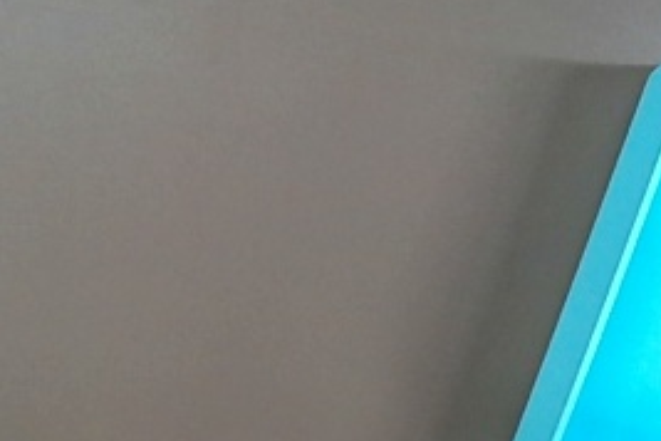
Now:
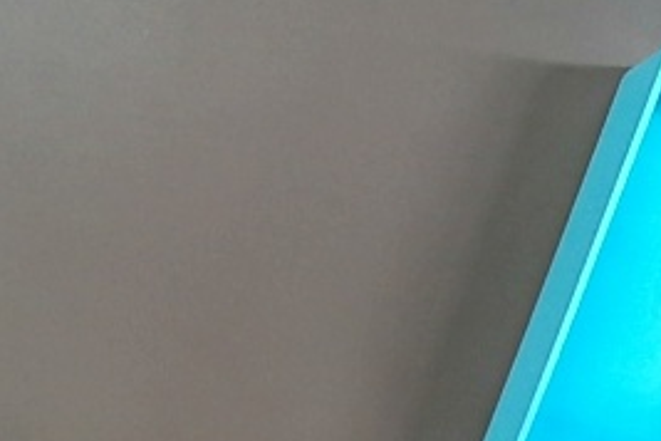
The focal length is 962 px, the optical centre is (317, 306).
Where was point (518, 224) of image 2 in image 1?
[546, 224]
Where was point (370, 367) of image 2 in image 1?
[399, 369]
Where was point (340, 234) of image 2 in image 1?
[368, 236]
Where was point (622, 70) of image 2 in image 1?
[649, 69]
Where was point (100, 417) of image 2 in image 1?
[130, 422]
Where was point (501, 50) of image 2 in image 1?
[527, 51]
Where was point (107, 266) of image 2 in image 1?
[136, 271]
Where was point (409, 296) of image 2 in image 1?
[438, 297]
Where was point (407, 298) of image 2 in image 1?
[435, 299]
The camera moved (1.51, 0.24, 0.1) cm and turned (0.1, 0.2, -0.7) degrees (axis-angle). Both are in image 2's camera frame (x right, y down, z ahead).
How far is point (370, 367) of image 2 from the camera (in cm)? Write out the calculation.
Match in image 1: (399, 369)
Lens distortion: small
With the camera's turn undone = (399, 369) rotated by (-0.1, -0.2, 0.7) degrees = (395, 372)
Shift in x = 395 − 370 = 25 px
Pixels from centre = 395 − 317 = 78 px
Depth = (focal length × move right − pixels from centre × move ahead) ÷ shift = (962 × 1.51 − 78 × 0.1) ÷ 25 = (1452.62 − 7.8) ÷ 25 = 1444.82 ÷ 25 = 57.8 cm
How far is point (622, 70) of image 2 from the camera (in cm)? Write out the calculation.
Match in image 1: (649, 69)
Lens distortion: small
With the camera's turn undone = (649, 69) rotated by (-0.1, -0.2, 0.7) degrees = (648, 75)
Shift in x = 648 − 622 = 26 px
Pixels from centre = 648 − 317 = 331 px
Depth = (focal length × move right − pixels from centre × move ahead) ÷ shift = (962 × 1.51 − 331 × 0.1) ÷ 26 = (1452.62 − 33.1) ÷ 26 = 1419.52 ÷ 26 = 54.6 cm
